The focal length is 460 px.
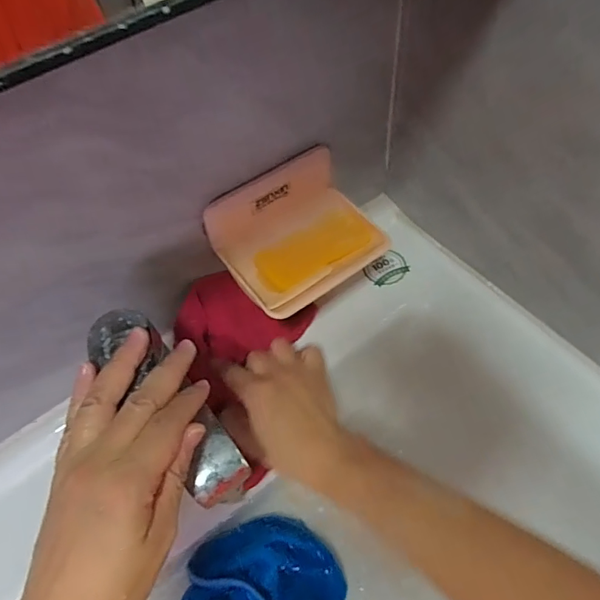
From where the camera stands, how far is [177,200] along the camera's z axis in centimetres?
34.6

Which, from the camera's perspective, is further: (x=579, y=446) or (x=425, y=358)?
(x=425, y=358)

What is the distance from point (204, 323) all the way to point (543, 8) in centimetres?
32.2

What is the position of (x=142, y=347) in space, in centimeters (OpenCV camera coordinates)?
(-9.4, 2.8, 27.5)

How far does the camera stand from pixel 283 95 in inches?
13.99

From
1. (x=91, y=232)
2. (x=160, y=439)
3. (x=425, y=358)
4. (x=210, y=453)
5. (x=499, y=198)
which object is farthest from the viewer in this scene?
(x=425, y=358)

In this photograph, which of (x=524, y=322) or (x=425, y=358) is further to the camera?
(x=425, y=358)

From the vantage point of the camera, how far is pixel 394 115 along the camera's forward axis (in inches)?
16.86

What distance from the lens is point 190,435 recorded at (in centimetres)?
25.6

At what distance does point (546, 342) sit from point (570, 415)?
6.5 centimetres

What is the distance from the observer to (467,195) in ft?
1.330

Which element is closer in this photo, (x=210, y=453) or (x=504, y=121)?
(x=210, y=453)

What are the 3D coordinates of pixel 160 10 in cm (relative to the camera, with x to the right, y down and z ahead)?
(-4.3, -8.8, 14.0)

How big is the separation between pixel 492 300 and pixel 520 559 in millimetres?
222

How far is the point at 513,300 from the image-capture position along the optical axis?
0.428 metres

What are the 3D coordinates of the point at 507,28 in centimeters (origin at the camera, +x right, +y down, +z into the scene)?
(13.3, -17.4, 29.5)

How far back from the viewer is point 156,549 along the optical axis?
0.229 m

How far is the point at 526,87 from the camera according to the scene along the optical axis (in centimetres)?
30.7

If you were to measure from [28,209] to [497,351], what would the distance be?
396 millimetres

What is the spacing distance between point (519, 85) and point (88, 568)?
37.5cm

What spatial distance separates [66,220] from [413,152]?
0.996ft

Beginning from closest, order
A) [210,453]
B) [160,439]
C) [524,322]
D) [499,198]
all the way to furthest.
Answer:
[160,439], [210,453], [499,198], [524,322]

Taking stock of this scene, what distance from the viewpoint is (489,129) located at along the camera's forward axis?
0.350 meters
